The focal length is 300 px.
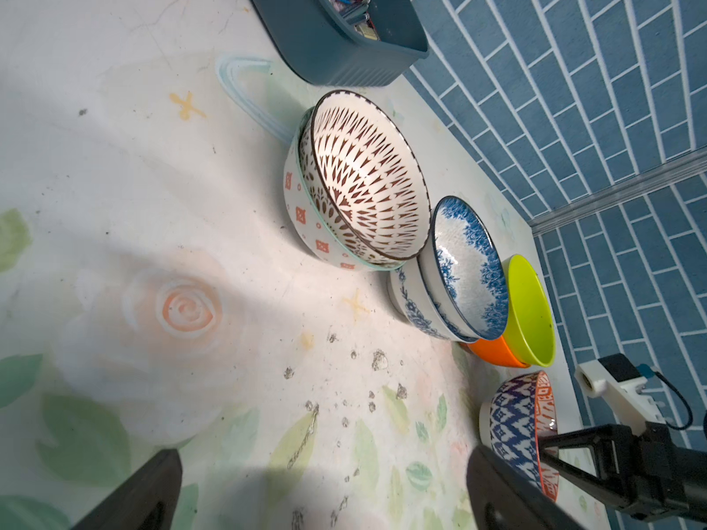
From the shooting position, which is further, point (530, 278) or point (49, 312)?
point (530, 278)

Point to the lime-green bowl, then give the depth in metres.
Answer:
(527,312), 0.369 metres

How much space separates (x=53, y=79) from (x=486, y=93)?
0.642 m

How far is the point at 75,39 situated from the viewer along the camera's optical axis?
159 millimetres

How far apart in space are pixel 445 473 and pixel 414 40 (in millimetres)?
509

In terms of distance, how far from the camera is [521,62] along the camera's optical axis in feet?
1.835

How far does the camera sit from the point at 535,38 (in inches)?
20.83

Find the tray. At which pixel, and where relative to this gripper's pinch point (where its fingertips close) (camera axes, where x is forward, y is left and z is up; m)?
(335, 51), offset (0.194, 0.009, 0.240)

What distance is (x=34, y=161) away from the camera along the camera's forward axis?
127 millimetres

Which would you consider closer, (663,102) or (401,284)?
(401,284)

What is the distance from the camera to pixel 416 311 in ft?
0.821

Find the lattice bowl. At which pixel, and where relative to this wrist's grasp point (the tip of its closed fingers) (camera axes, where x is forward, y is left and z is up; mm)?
(362, 178), offset (170, -16, 124)

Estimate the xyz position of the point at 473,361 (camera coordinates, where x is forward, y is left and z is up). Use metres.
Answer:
(0.378, -0.145, -0.113)

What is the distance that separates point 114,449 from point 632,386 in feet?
1.462

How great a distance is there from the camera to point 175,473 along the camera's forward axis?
0.084 metres

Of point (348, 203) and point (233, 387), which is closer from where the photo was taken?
point (233, 387)

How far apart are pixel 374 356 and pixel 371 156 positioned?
158mm

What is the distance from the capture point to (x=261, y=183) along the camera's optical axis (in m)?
0.222

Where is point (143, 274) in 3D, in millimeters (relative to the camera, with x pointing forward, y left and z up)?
(144, 111, -5)

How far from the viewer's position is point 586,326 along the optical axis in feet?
2.459
